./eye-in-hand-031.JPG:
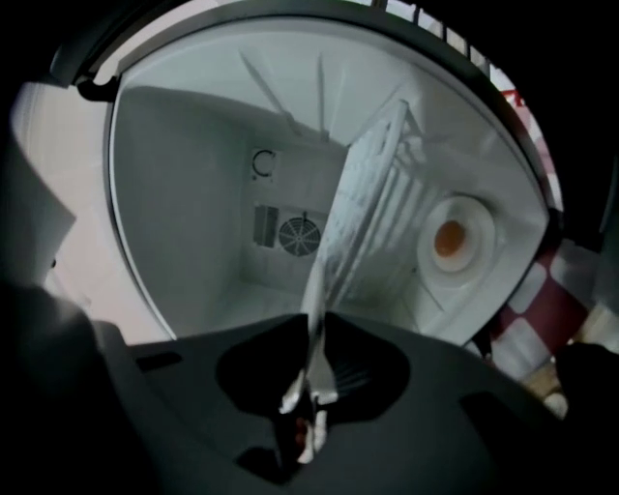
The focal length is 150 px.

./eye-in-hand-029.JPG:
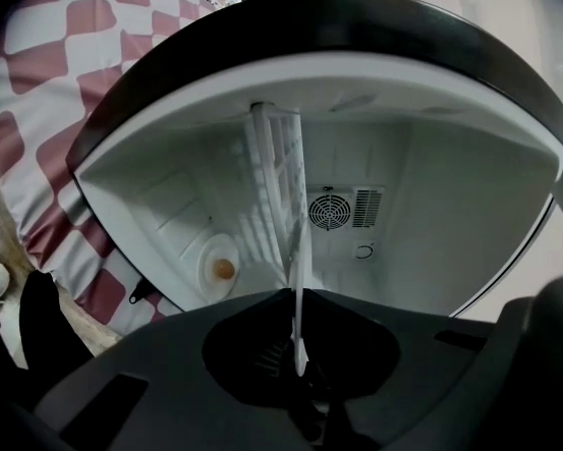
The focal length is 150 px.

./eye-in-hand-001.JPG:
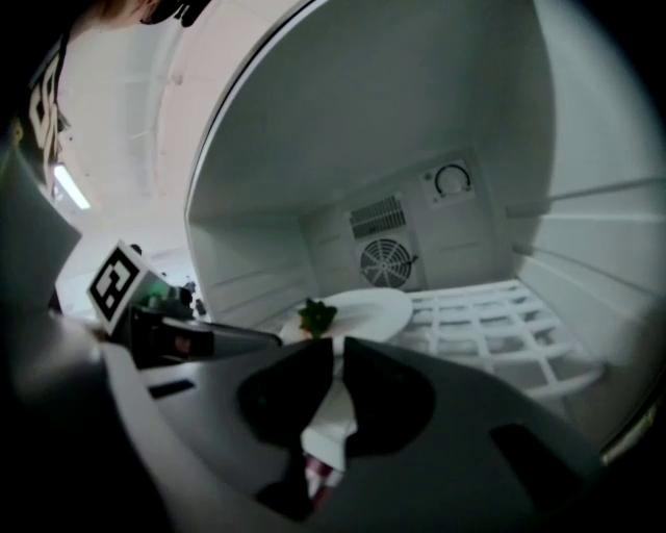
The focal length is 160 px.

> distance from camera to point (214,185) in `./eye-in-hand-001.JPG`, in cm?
13.1 cm.
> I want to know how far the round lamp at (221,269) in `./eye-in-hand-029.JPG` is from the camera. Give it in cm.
32.8 cm.
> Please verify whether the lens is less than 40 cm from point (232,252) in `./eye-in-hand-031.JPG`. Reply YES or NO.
YES.
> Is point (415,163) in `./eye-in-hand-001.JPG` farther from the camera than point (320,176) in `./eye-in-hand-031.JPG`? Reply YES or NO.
NO.
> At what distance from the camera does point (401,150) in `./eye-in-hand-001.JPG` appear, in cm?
15.2 cm.
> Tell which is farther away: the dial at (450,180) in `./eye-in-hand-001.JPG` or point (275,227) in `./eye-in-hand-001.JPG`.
Point (275,227) in `./eye-in-hand-001.JPG`.
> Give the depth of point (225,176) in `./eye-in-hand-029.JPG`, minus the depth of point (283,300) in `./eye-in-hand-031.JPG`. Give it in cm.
-5.6 cm.
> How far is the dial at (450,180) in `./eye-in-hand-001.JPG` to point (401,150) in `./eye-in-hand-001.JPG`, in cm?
7.6 cm.
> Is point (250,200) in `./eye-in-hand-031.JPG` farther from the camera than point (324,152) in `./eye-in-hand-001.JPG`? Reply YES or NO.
YES.
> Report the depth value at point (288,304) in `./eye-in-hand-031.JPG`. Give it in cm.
33.6 cm.
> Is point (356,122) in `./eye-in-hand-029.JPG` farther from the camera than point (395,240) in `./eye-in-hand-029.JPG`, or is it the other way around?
Point (395,240) in `./eye-in-hand-029.JPG`.
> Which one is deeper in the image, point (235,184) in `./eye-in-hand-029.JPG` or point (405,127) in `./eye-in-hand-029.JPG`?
Point (235,184) in `./eye-in-hand-029.JPG`.
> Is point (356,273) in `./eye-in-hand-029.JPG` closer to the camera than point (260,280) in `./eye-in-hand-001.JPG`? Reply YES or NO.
NO.
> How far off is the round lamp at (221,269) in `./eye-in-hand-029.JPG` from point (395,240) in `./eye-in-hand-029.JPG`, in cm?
37.0 cm.
